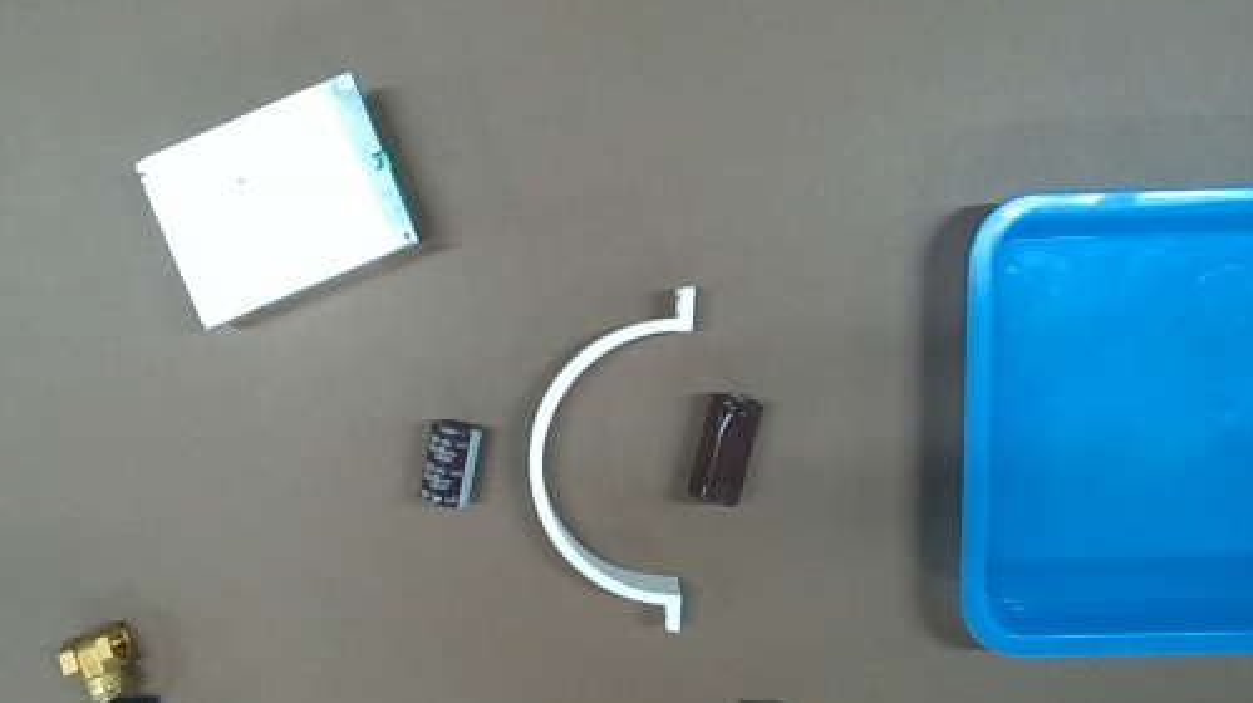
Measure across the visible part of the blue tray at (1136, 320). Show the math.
True size ≈ 26.0 cm
Opposite edges: (1133, 194), (1133, 654)
Size in the image = 654 − 194 = 460 px
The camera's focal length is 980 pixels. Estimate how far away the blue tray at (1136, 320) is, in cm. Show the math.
Distance from the camera = focal length × true size ÷ size in the image = 980 × 26.0 ÷ 460 = 55.4 cm
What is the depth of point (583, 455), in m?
0.582
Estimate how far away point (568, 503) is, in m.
0.586
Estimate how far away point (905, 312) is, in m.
0.568
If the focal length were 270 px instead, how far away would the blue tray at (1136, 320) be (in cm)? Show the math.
Distance from the camera = focal length × true size ÷ size in the image = 270 × 26.0 ÷ 460 = 15.3 cm
